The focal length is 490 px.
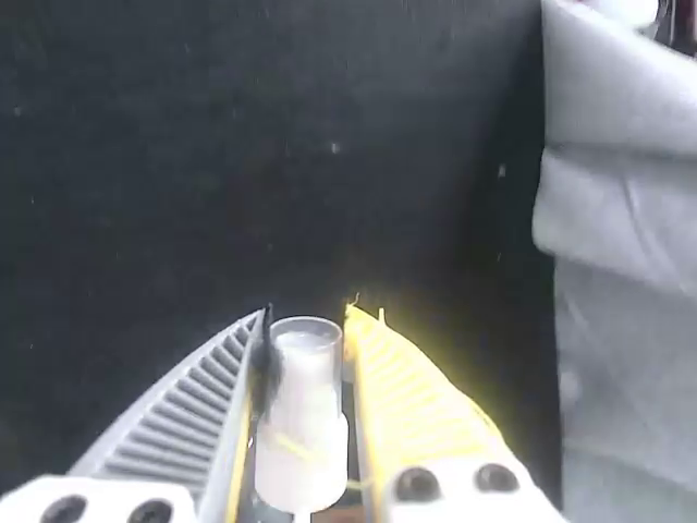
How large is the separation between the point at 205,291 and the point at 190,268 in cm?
1.8

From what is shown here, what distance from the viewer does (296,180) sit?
338 millimetres

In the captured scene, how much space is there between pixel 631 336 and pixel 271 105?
13.12 inches

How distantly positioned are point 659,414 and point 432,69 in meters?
0.324

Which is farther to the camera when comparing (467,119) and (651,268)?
(467,119)

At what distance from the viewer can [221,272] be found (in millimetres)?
318

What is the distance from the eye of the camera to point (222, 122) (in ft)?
1.021

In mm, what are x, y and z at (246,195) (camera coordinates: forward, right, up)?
(322, -59, 39)

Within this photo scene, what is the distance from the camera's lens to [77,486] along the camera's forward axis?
0.071 meters

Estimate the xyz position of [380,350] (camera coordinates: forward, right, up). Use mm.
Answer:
(118, 10, -23)

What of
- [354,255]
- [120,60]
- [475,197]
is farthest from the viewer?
[475,197]

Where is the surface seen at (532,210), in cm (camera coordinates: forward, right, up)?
(44.9, 17.5, 4.0)

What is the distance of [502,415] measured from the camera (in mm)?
451

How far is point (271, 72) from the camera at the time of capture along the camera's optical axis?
12.77 inches

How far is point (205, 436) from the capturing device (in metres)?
0.089

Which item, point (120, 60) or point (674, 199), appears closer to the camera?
point (120, 60)

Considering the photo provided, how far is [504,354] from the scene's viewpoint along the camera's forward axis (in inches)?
17.59

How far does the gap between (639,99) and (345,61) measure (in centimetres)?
20.4

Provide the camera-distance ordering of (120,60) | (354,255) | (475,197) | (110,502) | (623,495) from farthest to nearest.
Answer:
(623,495) > (475,197) > (354,255) > (120,60) > (110,502)

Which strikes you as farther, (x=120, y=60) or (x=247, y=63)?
(x=247, y=63)

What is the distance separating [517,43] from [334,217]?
23.3 centimetres

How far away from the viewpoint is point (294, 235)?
0.340 meters

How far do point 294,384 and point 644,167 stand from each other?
333mm
